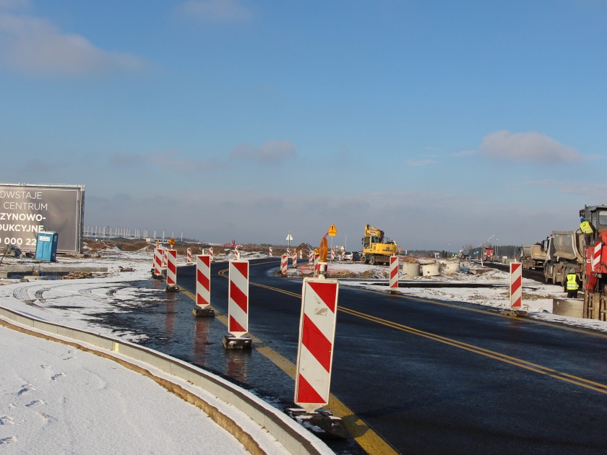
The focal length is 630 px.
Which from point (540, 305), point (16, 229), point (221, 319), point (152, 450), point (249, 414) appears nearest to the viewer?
point (152, 450)

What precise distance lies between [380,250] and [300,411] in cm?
5131

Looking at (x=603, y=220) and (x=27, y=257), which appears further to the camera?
(x=27, y=257)

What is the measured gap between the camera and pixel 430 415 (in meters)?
6.00

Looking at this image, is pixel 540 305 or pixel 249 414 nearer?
pixel 249 414

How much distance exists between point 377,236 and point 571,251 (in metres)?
30.2

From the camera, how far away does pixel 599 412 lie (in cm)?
620

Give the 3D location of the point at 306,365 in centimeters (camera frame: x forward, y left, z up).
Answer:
(579, -3, -126)

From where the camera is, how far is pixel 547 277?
32495mm

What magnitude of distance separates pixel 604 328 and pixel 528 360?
17.1 ft

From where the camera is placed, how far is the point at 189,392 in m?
6.42

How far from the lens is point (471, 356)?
31.1 feet

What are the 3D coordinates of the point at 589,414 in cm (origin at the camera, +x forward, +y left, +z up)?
(610, -284, -186)

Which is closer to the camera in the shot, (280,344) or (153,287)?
(280,344)

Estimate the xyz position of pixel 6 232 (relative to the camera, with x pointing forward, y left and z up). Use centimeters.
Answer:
(4567, 2079, -38)

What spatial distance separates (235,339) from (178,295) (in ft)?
34.9

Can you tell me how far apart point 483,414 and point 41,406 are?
13.6ft

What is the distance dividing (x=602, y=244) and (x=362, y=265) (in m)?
37.1

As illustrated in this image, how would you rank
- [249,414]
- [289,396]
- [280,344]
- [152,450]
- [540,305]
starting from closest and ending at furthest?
[152,450], [249,414], [289,396], [280,344], [540,305]

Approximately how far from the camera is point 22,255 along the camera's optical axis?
45.0m

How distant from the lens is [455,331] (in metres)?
12.4

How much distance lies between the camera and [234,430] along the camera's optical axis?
208 inches

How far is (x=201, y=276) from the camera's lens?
1422 cm
